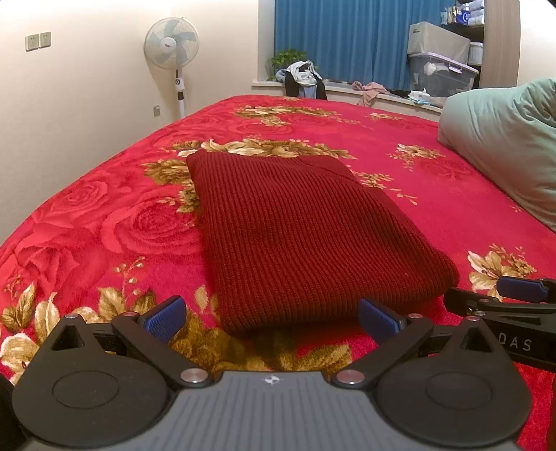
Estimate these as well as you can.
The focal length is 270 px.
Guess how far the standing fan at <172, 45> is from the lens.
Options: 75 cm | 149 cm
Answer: 149 cm
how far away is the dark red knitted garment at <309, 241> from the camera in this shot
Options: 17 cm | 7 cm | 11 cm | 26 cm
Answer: 26 cm
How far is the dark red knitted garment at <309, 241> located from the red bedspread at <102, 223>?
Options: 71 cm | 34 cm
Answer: 34 cm
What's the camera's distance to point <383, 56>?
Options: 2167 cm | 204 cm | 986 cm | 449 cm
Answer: 204 cm
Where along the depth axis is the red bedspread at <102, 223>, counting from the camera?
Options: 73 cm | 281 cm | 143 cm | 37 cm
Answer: 37 cm
